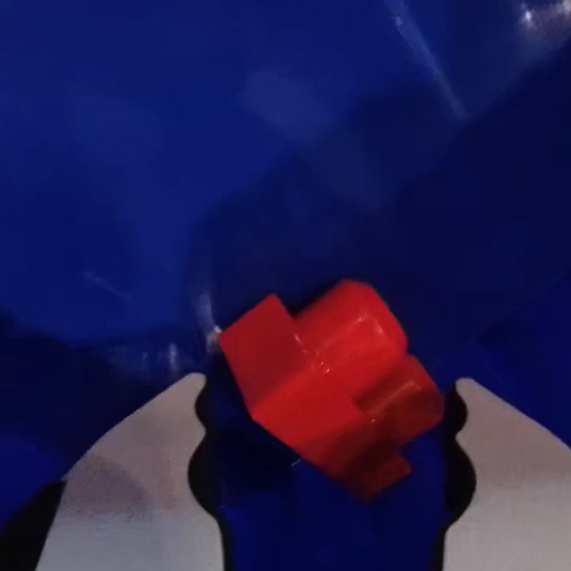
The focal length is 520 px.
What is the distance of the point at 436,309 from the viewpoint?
6.12 inches

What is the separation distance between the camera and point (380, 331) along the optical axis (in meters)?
0.12

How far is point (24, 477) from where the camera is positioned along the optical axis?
5.69 inches

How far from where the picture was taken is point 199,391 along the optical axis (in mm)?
115

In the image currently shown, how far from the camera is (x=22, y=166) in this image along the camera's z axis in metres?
0.11

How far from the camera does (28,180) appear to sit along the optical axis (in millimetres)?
115

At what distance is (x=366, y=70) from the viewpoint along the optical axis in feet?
0.38

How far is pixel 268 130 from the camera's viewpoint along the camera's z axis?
4.66 inches

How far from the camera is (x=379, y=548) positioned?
0.474ft
